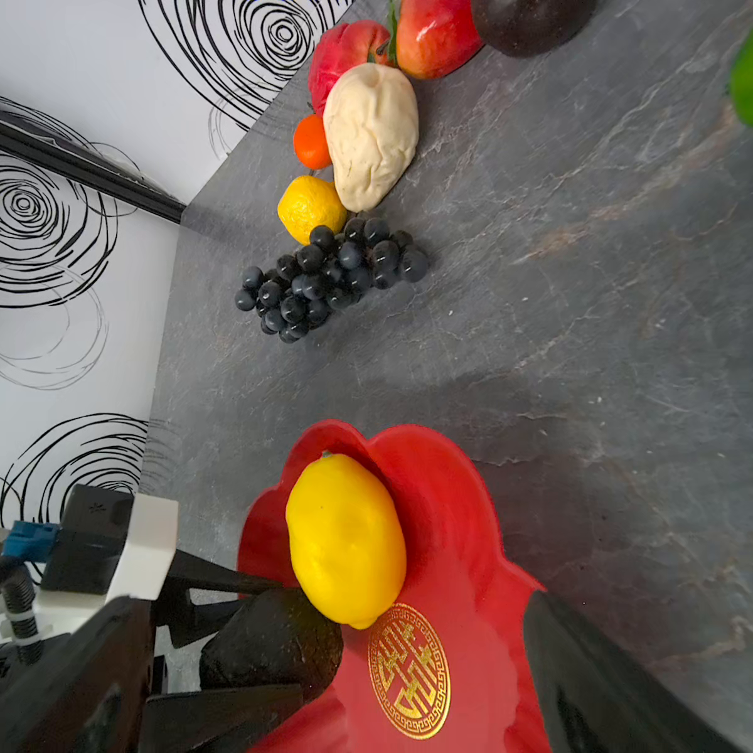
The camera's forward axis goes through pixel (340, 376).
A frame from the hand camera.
Taking the camera as the origin, where is the dark avocado? Express it as x, y, z in inches along x right, y up, z backward. (-1.3, -5.2, -8.8)
Express the location of the yellow lemon relative to the camera as a 3D vector in inches, with the axes being x right, y up, z backward. (0.2, -3.0, -8.1)
